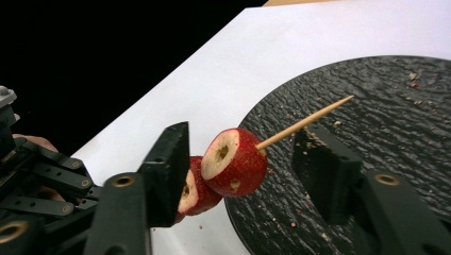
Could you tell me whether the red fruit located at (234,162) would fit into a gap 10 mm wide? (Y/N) N
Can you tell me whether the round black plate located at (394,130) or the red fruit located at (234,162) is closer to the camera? The red fruit
